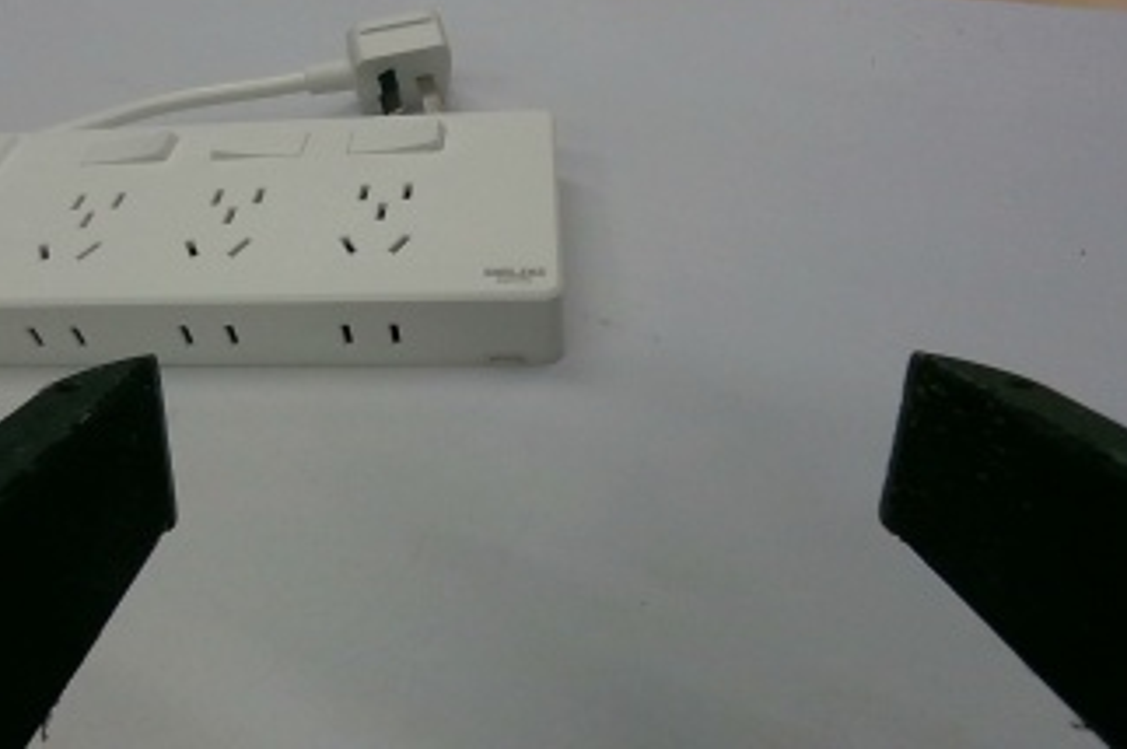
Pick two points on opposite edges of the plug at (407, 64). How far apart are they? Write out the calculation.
Actual size ~ 3.4 cm
Opposite edges: (356, 74), (449, 56)
Apparent size = sqrt((449 - 356)**2 + (74 - 56)**2) = 95 px
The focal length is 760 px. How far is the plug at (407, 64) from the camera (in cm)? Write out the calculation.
Distance = focal length * actual size / apparent size = 760 * 3.4 / 95 = 27.2 cm
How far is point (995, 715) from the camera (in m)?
0.134
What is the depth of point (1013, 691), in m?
0.137
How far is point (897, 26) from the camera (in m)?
0.311
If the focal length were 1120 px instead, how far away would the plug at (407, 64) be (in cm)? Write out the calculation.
Distance = focal length * actual size / apparent size = 1120 * 3.4 / 95 = 40.1 cm
